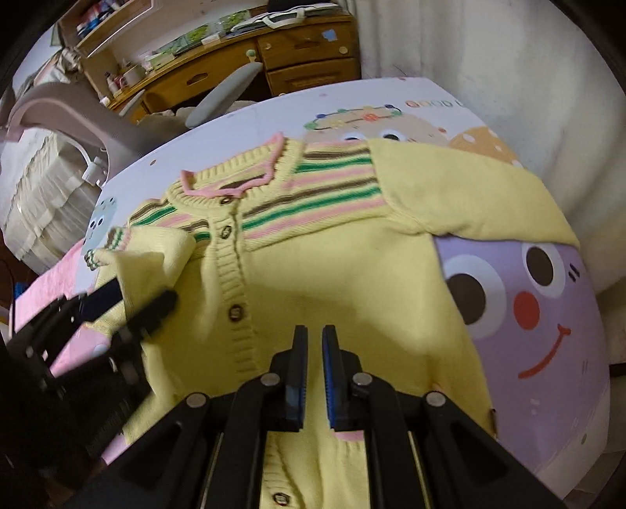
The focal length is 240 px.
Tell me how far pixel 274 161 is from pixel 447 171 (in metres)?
0.17

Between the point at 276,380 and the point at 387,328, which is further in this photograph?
the point at 387,328

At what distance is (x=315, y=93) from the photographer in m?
0.30

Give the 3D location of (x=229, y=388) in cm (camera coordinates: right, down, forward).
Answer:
(-6.0, 8.4, 14.5)

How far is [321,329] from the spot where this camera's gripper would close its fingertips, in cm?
2.8

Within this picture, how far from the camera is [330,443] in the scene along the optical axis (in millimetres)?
122

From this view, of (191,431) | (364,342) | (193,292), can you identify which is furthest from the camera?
(193,292)

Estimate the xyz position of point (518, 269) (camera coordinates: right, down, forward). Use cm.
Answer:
(17.9, 0.0, 15.2)

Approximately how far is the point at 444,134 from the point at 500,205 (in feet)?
0.39

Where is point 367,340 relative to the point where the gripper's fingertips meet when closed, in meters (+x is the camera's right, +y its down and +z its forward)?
(0.034, 0.010, 0.019)

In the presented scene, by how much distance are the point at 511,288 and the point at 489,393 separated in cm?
8.7

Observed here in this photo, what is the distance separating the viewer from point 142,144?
0.34 meters

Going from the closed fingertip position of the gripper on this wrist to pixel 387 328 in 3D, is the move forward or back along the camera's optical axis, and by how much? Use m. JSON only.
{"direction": "forward", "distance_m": 0.021}

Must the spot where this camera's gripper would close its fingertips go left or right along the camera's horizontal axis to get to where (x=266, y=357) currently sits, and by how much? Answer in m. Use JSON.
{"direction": "left", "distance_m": 0.033}

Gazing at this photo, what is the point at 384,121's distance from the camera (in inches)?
9.74

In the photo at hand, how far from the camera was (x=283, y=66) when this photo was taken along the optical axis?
641 mm

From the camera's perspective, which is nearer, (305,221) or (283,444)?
(283,444)

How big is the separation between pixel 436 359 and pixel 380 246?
0.296 feet

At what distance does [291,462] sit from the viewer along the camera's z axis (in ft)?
0.39

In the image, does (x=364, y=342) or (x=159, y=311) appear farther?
(x=364, y=342)

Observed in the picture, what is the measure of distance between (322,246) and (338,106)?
0.23 meters

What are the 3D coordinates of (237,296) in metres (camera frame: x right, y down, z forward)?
(-0.057, 0.021, 0.171)

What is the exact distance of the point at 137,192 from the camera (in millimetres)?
279

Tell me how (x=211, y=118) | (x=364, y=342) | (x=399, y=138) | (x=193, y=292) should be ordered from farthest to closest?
1. (x=211, y=118)
2. (x=399, y=138)
3. (x=193, y=292)
4. (x=364, y=342)

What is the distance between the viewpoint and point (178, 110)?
587 millimetres

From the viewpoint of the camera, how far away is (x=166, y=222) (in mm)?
219

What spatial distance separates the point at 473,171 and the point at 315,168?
0.17 meters
